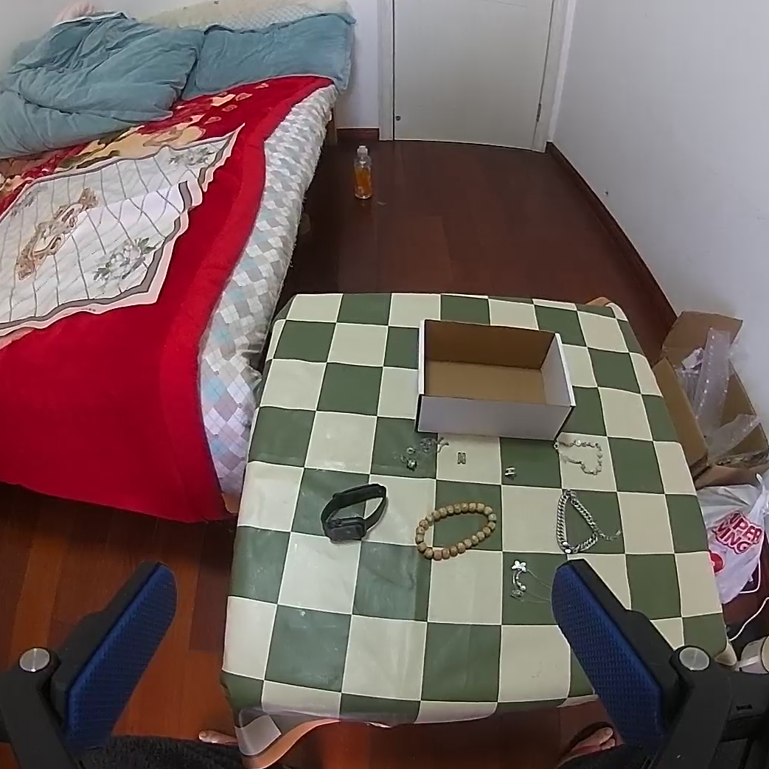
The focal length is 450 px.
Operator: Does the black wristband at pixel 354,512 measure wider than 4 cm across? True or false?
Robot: true
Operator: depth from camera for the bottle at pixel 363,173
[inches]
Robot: Approximately 63.4 in.
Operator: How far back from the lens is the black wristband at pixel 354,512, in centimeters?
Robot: Around 48.2 cm.
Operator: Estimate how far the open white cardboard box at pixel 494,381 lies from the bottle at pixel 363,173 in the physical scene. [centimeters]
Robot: It's about 142.3 cm.
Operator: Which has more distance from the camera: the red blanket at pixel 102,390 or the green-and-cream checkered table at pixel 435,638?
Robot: The red blanket, it's more distant.
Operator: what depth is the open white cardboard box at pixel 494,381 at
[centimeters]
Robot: Its depth is about 57.9 cm.
